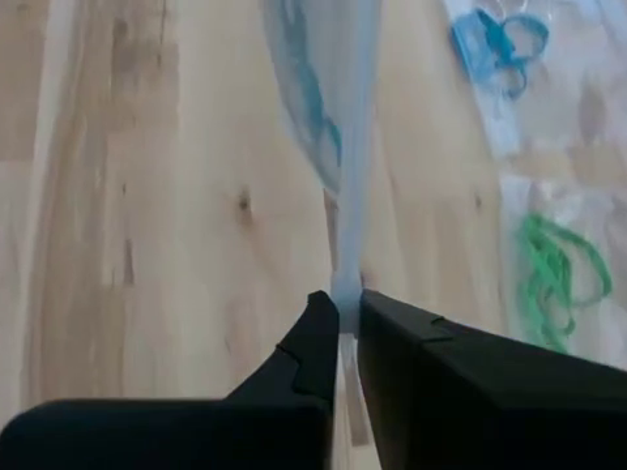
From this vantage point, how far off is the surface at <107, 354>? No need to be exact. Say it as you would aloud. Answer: twenty-two centimetres
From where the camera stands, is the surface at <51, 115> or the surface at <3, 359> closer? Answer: the surface at <3, 359>
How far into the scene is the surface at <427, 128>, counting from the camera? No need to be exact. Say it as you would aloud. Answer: twenty-nine centimetres
